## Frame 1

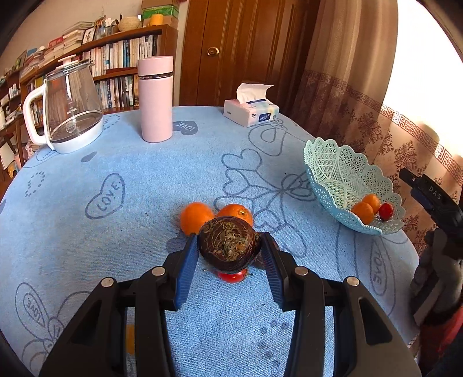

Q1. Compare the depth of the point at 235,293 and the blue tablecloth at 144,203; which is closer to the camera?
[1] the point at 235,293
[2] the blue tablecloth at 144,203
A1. 1

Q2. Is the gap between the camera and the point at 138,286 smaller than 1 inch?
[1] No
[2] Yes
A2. 1

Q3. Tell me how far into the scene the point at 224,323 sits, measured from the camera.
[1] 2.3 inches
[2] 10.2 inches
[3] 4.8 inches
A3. 3

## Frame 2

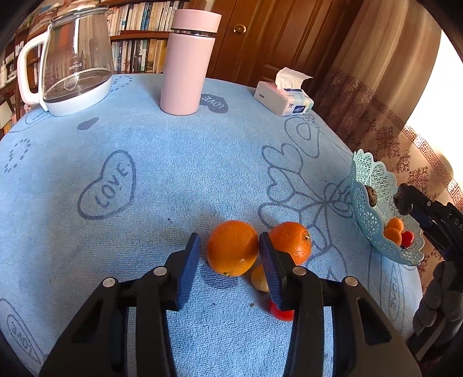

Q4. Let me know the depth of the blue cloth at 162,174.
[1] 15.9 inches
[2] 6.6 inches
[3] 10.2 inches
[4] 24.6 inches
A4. 2

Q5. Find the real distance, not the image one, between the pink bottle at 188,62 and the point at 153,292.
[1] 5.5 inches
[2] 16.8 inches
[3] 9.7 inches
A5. 3

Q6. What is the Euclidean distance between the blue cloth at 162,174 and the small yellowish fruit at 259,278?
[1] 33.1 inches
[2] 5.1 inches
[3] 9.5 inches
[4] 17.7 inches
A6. 2

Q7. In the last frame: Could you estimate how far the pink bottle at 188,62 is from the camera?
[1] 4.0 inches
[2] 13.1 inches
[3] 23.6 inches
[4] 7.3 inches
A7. 4

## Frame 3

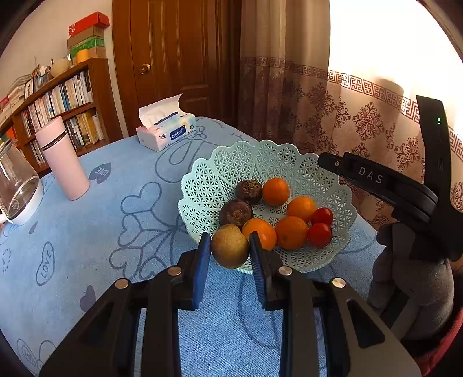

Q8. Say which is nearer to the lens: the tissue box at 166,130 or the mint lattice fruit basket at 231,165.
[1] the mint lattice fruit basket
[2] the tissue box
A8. 1

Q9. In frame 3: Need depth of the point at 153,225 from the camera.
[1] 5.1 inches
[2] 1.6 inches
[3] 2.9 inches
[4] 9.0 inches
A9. 4

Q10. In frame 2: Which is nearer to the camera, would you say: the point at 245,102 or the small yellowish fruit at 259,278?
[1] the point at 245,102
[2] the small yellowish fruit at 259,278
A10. 2

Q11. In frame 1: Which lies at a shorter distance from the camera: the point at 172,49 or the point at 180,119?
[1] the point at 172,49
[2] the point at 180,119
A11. 2

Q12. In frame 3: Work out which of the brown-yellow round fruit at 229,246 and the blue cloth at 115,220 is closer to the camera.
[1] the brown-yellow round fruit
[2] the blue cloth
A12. 1

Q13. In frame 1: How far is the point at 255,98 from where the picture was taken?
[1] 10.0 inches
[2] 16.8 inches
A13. 2

